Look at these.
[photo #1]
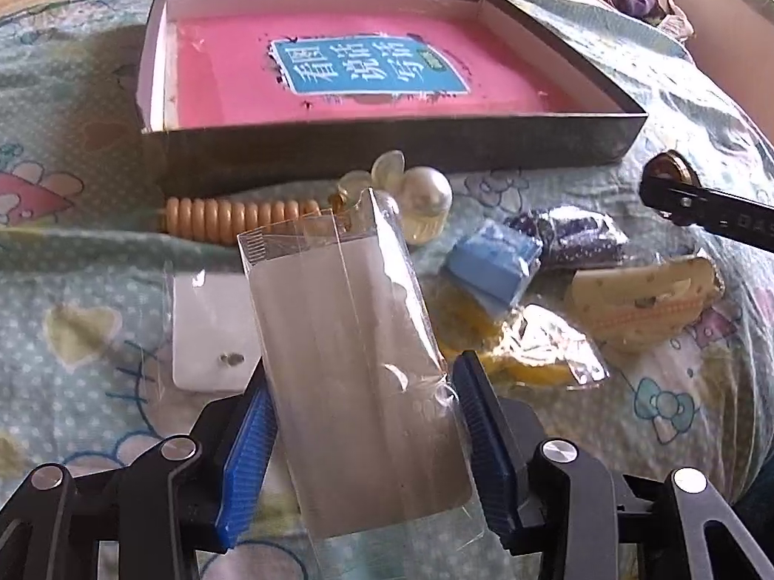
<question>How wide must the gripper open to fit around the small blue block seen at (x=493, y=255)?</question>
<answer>30 millimetres</answer>
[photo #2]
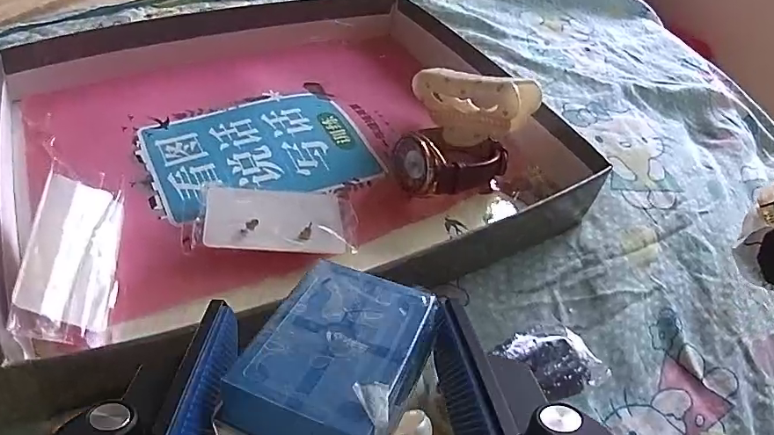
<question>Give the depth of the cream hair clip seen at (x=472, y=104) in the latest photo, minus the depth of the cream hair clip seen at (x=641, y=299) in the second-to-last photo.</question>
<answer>113 millimetres</answer>
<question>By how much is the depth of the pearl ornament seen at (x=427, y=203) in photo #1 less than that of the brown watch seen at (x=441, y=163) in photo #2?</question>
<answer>84 millimetres</answer>
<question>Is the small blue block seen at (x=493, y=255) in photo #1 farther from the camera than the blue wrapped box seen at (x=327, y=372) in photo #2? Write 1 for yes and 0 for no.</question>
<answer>1</answer>
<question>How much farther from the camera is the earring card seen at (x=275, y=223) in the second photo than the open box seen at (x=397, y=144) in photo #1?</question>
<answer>45 millimetres</answer>
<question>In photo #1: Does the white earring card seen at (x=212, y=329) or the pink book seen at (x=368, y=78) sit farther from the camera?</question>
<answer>the pink book</answer>
